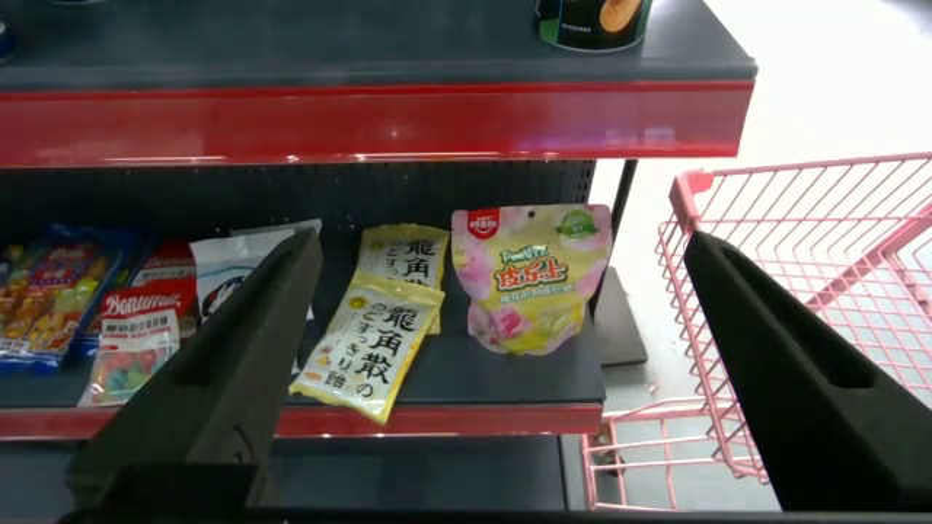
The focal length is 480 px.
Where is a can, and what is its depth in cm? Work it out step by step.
Pixel: (593, 26)
Edges: (536, 26), (645, 26)
Apparent size = 645 - 536 = 109 px
Real size ≈ 5.9 cm
Distance from the camera = focal length × real size / apparent size = 480 × 5.9 / 109 = 26.0 cm
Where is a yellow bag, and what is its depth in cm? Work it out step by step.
Pixel: (360, 358)
Edges: (338, 403), (397, 281)
Apparent size = √((397 - 338)² + (403 - 281)²) = 136 px
Real size ≈ 18.1 cm
Distance from the camera = focal length × real size / apparent size = 480 × 18.1 / 136 = 63.9 cm
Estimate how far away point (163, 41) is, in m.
0.289
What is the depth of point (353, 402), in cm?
54.9
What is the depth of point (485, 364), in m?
0.600
